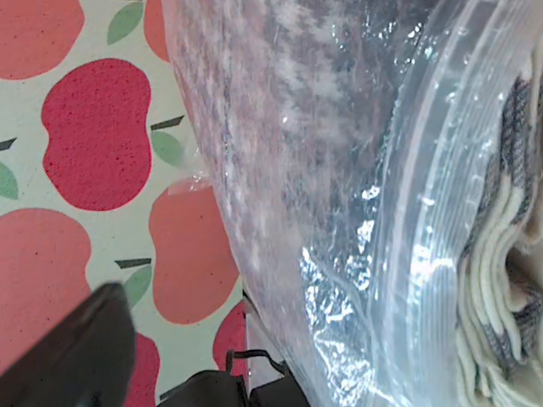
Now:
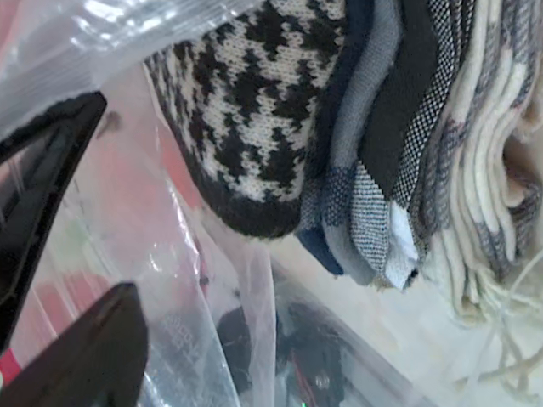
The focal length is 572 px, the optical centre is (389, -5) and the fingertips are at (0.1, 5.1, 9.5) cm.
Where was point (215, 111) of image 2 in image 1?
[262, 217]
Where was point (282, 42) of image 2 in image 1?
[319, 163]
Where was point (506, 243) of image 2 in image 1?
[511, 344]
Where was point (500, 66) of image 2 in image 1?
[500, 189]
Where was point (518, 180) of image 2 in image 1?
[522, 287]
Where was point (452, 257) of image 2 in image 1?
[462, 354]
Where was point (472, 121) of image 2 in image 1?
[476, 236]
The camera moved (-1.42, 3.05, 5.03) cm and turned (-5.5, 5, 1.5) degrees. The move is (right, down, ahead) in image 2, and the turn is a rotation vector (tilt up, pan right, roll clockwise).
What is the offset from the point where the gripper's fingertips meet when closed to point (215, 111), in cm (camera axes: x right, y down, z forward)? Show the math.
Match in image 1: (262, 217)
Lens distortion: small, but non-square pixels can throw off triangulation
Depth by eye ≈ 23.1 cm
Right of the camera ≈ -7.1 cm
Down from the camera ≈ 4.4 cm
Offset = (right, down, depth) - fingertips = (-7.1, 4.4, 23.1) - (0.1, 5.1, 9.5) = (-7.2, -0.7, 13.6) cm
If I closed now, would that point be between the fingertips? no
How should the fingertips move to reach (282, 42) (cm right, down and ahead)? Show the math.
Match in image 1: (319, 163)
Lens distortion: small, but non-square pixels can throw off triangulation
Depth by eye ≈ 21.7 cm
Right of the camera = (x - centre x) * depth / focal length = (282 - 389) * 21.7 / 572 = -4.1 cm
Down from the camera = (y - centre y) * depth / focal length = (42 - (-5)) * 21.7 / 572 = 1.8 cm
Offset = (right, down, depth) - fingertips = (-4.1, 1.8, 21.7) - (0.1, 5.1, 9.5) = (-4.2, -3.3, 12.2) cm
If I closed now, would that point be between the fingertips? no
